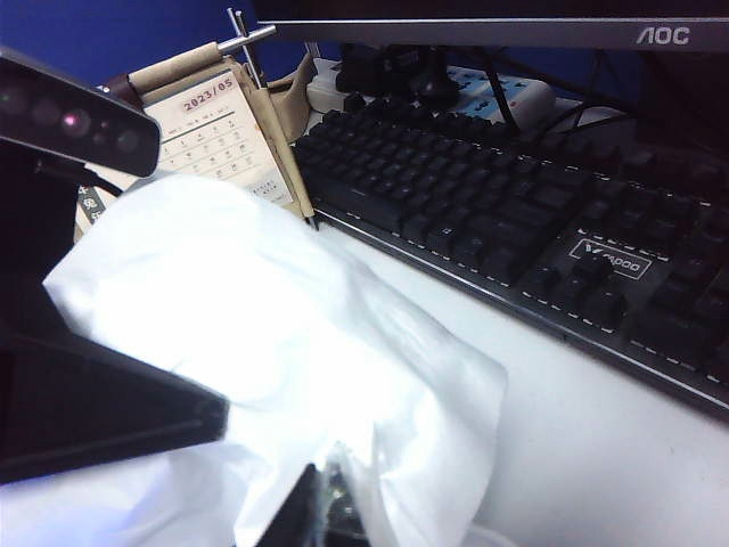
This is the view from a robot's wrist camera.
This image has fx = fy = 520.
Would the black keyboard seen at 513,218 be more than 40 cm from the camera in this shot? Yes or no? no
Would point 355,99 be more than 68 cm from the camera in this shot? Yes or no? no
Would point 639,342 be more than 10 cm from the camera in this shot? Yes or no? yes
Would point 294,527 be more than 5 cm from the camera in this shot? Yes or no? yes
